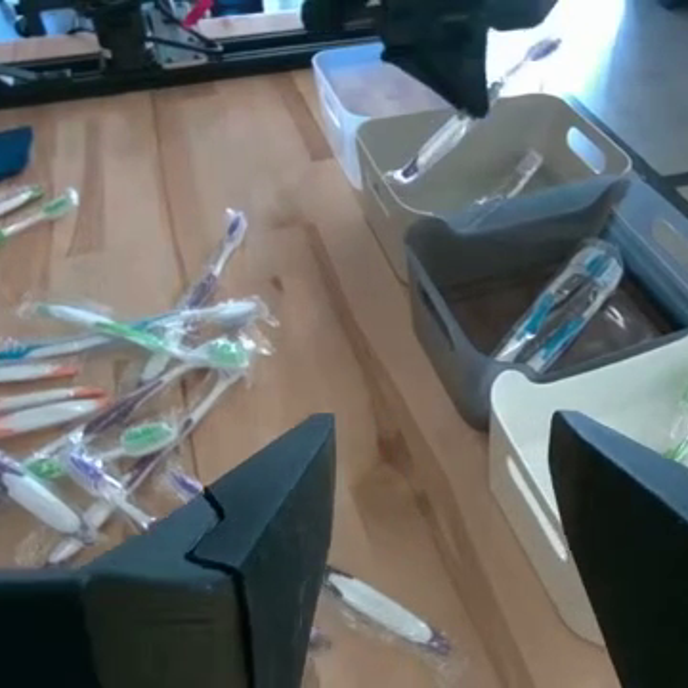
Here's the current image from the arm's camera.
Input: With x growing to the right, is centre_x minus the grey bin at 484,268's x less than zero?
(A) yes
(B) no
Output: A
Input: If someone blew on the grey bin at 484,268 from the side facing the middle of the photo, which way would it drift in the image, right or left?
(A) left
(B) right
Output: B
